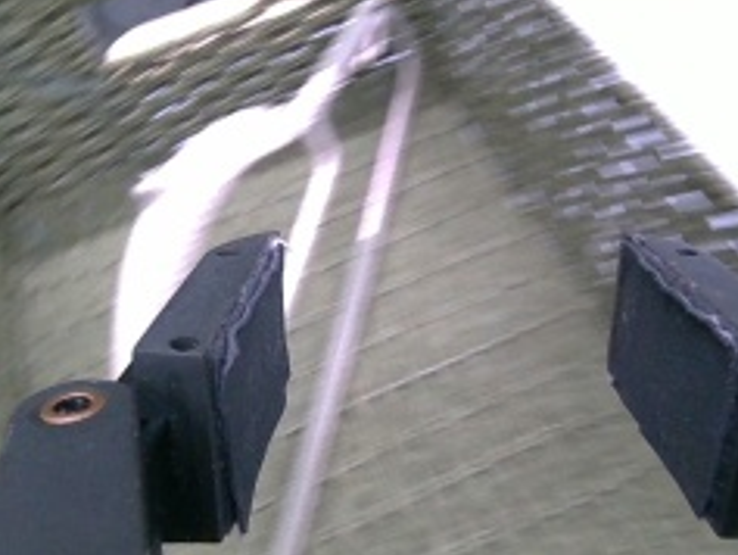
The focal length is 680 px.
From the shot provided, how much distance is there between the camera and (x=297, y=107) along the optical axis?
390 mm

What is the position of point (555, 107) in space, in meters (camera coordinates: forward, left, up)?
(0.265, -0.074, 0.067)

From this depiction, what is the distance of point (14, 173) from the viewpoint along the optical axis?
0.359m

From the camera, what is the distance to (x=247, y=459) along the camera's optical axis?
3.42 inches

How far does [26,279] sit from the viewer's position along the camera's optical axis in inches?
13.85

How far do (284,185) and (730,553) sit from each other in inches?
10.30

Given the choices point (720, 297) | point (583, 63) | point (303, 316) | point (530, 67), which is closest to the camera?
point (720, 297)

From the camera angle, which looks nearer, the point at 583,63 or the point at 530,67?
the point at 583,63

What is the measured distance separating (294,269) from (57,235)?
13.4cm

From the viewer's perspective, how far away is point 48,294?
34.5 centimetres

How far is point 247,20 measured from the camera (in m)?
0.343

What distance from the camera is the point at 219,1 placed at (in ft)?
1.113

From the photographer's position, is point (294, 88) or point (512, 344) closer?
point (512, 344)

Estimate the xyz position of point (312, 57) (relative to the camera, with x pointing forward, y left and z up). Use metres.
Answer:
(0.371, 0.030, 0.119)

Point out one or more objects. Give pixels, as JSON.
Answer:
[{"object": "hanger", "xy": [216, 179]}]

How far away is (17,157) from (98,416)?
1.074 ft

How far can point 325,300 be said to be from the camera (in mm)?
318

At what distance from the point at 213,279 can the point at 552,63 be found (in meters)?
0.201
